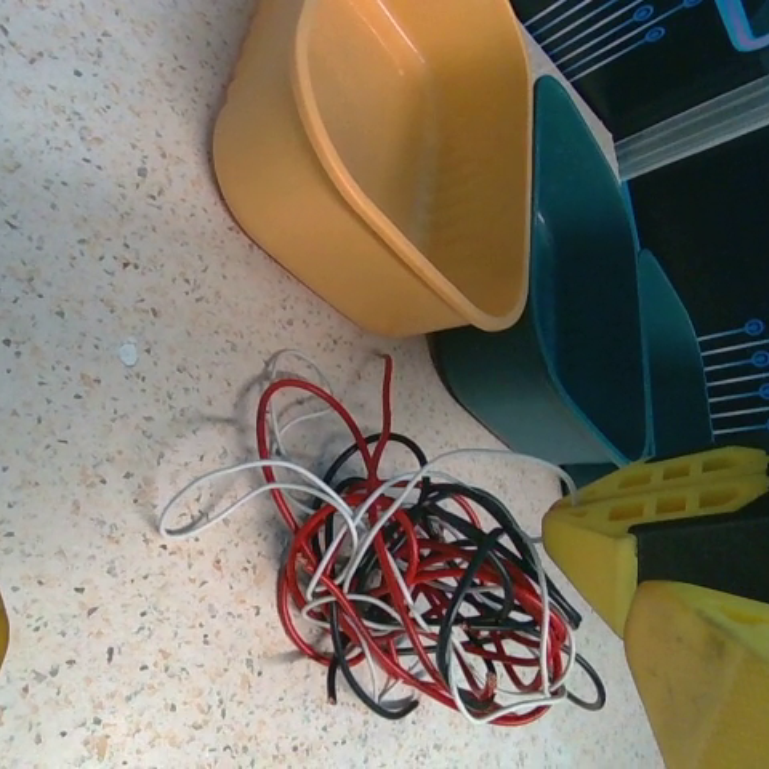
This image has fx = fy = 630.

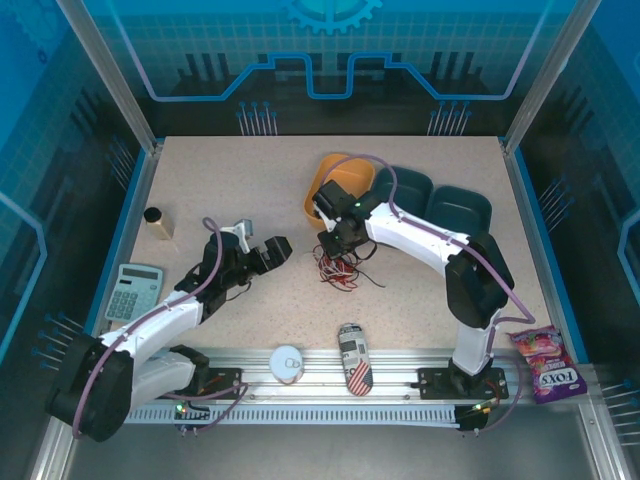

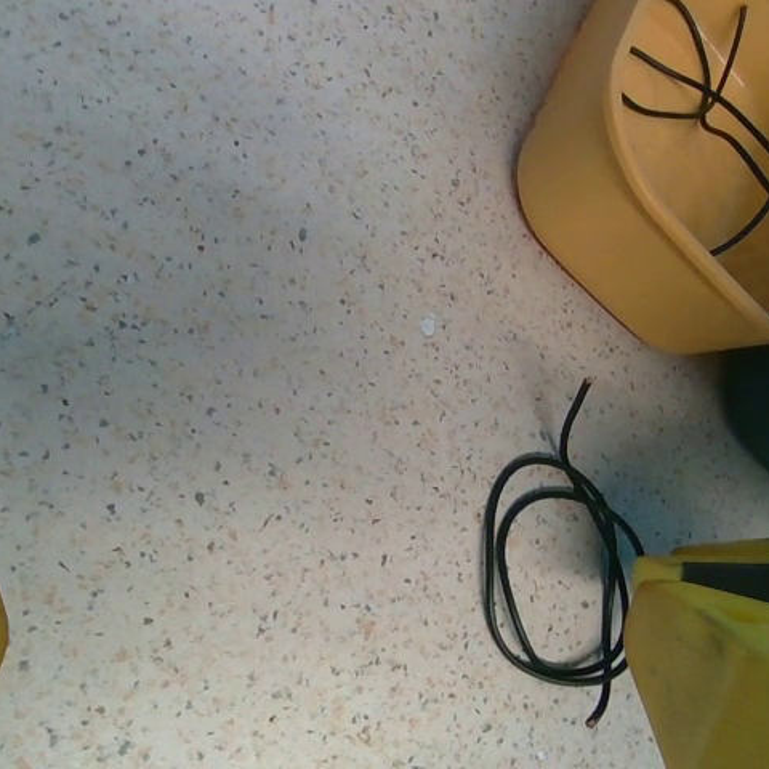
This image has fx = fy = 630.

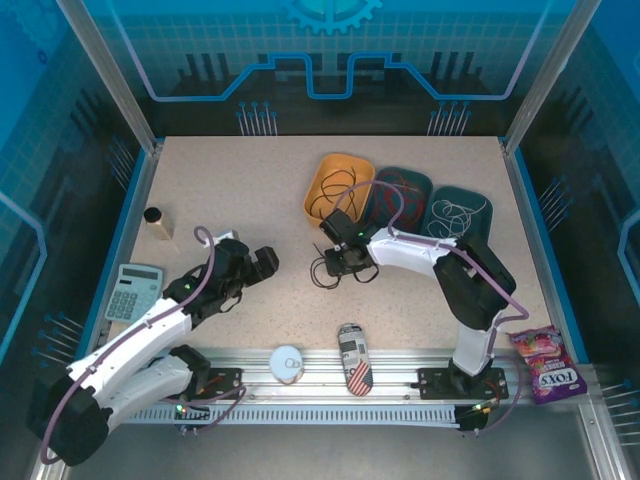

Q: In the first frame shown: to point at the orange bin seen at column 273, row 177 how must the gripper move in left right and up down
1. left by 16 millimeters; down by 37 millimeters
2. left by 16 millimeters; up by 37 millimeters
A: 2. left by 16 millimeters; up by 37 millimeters
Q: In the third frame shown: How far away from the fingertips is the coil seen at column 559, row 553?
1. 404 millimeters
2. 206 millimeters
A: 2. 206 millimeters
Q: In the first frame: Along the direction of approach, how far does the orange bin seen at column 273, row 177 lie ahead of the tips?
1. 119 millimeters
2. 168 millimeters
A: 2. 168 millimeters
